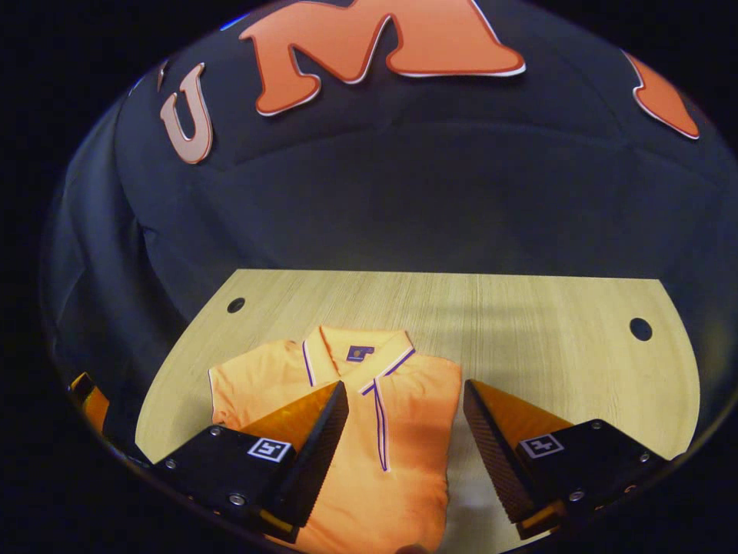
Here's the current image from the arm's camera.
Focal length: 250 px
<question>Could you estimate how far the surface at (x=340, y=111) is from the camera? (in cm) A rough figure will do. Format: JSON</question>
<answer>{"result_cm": 25}</answer>
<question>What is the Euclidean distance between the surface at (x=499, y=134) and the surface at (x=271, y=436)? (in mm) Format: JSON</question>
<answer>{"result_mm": 348}</answer>
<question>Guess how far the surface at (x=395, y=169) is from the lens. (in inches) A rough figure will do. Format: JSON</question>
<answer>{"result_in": 12}</answer>
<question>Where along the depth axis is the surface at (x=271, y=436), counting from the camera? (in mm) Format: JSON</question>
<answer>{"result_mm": 80}</answer>
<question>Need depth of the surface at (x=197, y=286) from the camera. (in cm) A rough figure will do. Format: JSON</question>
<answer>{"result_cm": 63}</answer>
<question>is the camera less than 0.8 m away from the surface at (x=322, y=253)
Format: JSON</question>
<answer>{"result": true}</answer>
